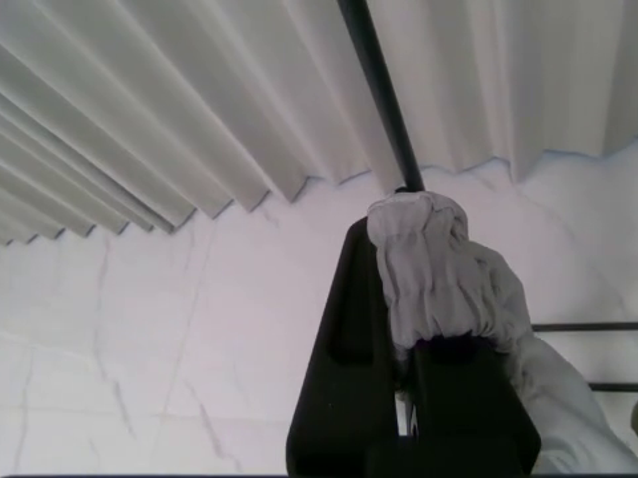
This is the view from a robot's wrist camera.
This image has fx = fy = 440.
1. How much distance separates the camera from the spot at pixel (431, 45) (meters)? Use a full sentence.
The distance from the camera to the spot at pixel (431, 45) is 0.997 m.
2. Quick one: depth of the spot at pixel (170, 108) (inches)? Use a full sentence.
The z-distance from the camera to the spot at pixel (170, 108) is 50.9 in.
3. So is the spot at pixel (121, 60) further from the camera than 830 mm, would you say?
Yes
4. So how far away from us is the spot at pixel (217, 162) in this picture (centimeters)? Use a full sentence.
Relative to the camera, the spot at pixel (217, 162) sits at a depth of 149.4 cm.
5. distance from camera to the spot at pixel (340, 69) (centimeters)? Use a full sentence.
The camera is separated from the spot at pixel (340, 69) by 111.4 cm.
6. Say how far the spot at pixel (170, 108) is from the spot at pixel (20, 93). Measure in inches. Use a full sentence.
From the spot at pixel (170, 108) to the spot at pixel (20, 93) it is 15.4 in.
